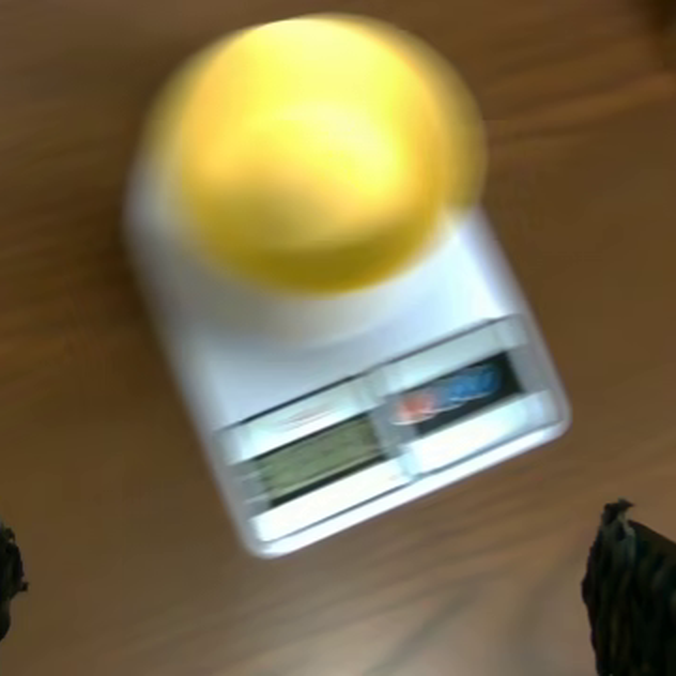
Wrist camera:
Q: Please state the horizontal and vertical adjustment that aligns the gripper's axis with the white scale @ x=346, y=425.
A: Right 0.7 inches, down 3.3 inches
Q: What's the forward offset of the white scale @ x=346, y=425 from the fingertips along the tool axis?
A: Approx. 6.3 inches
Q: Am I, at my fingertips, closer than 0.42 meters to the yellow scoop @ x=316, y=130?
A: Yes
